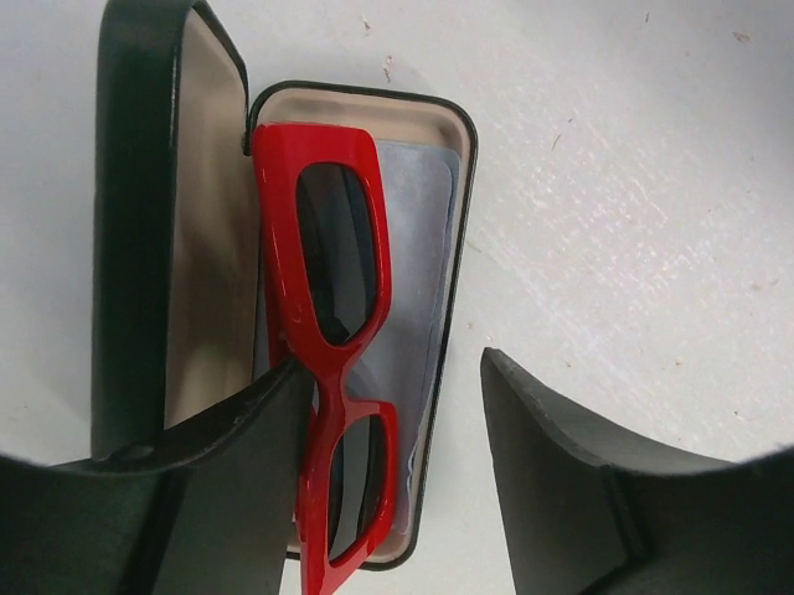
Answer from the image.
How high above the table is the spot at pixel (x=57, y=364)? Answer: ~0.0 centimeters
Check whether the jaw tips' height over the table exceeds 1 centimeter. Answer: yes
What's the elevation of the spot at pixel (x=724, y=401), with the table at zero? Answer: ~0.0 centimeters
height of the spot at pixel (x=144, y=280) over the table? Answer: ~8.6 centimeters
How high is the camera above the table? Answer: ~16.9 centimeters
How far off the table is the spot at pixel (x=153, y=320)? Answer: ~8.6 centimeters
